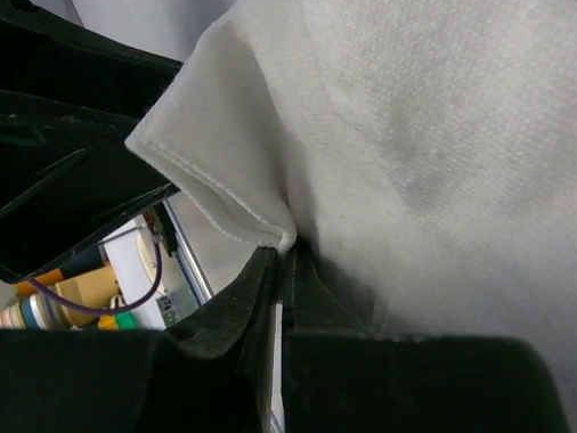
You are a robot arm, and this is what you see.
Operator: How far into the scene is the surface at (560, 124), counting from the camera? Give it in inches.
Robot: 2.2
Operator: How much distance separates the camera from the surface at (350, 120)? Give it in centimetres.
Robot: 9.0
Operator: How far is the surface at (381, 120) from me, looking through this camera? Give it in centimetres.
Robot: 8.2
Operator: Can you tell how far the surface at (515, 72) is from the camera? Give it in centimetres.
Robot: 5.7
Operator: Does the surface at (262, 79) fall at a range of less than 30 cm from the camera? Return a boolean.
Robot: true
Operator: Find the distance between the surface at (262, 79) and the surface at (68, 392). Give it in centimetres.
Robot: 9.8
